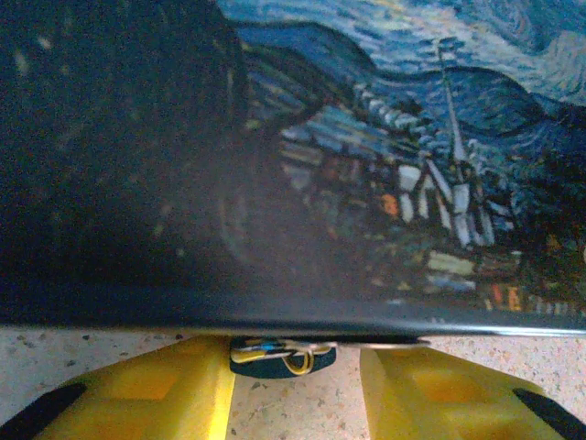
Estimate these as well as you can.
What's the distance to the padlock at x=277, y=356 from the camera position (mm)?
The depth is 87 mm.
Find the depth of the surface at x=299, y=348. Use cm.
I'd say 8.5 cm.
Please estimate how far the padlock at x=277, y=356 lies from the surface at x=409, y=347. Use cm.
The distance is about 3.1 cm.
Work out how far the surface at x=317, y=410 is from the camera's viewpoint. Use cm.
Approximately 10.8 cm.
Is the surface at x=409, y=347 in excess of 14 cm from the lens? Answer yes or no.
No
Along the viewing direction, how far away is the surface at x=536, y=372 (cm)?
Its depth is about 15.9 cm.
